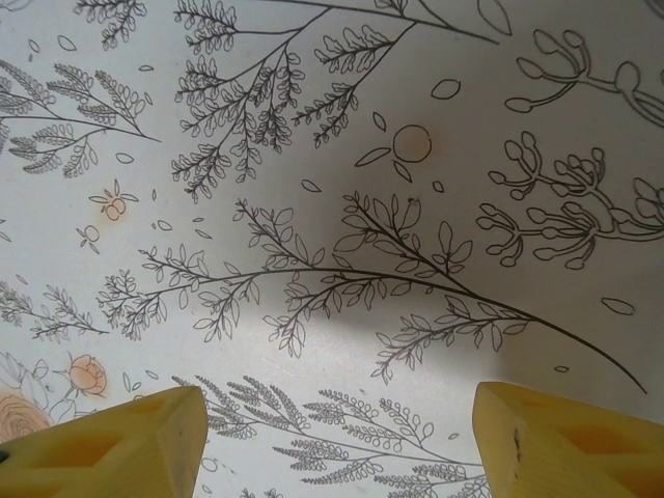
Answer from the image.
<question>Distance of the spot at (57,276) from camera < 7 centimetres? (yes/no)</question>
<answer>No.</answer>
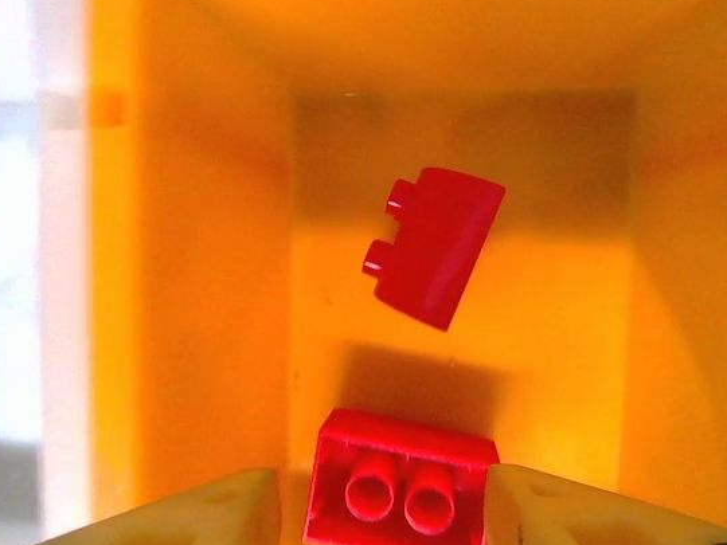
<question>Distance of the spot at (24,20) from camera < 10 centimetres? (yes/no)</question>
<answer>No.</answer>
